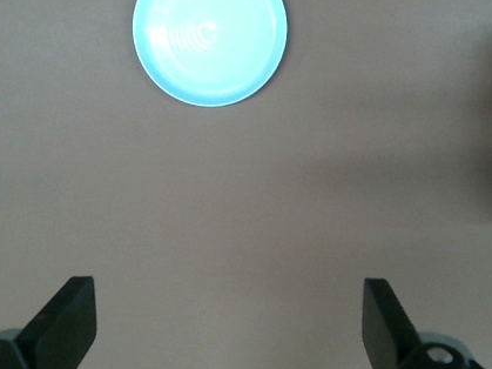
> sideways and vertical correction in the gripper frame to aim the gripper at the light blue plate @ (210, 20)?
4.7 cm to the left, 16.3 cm up
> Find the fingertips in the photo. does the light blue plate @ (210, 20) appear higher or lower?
higher
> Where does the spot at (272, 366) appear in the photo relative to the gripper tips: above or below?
below
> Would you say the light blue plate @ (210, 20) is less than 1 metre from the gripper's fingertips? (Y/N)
Y
